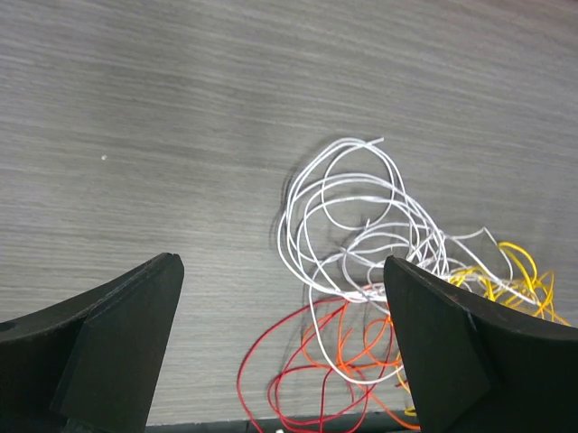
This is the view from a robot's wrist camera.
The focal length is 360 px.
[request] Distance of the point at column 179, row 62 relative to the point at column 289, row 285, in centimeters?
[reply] Close to 18.5cm.
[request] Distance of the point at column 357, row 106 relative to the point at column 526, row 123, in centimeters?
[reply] Close to 16.9cm.
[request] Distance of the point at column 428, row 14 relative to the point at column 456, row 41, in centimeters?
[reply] Close to 3.3cm.
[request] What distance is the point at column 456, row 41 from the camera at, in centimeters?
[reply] I'd estimate 28.1cm.
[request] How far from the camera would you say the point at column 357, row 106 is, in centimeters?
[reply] About 27.3cm from the camera.
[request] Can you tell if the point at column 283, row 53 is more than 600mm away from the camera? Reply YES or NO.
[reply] NO
